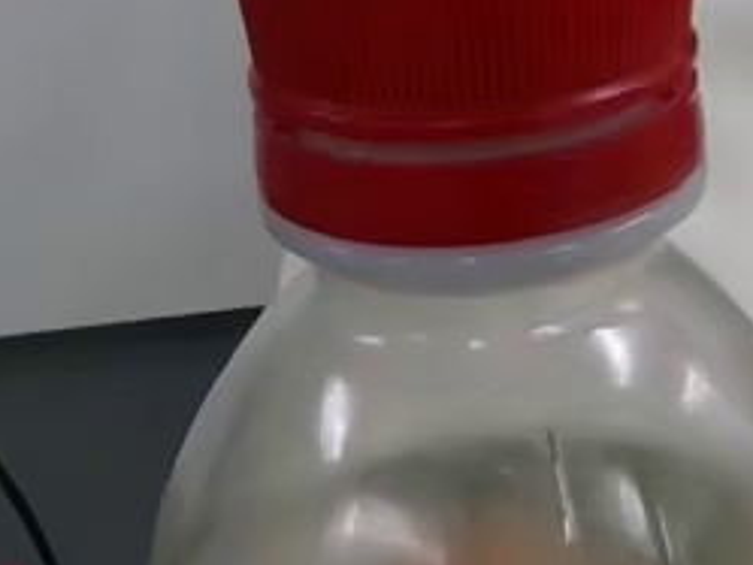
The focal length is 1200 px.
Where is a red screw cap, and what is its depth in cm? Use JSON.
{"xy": [470, 19], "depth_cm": 6.8}
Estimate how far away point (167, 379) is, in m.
1.927
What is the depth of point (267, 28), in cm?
7.5
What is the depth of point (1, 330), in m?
2.034
